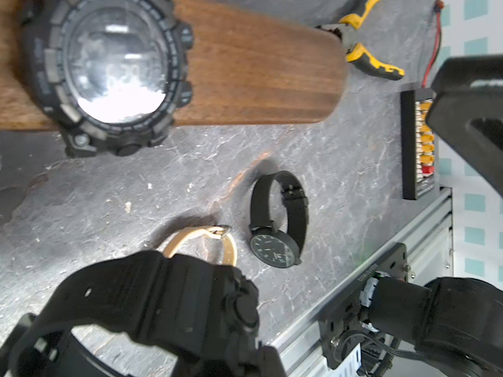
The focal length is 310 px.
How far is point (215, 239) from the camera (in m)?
0.244
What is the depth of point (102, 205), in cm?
18.9
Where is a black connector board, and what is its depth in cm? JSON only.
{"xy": [416, 148], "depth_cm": 42.6}
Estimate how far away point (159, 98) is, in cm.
10.4
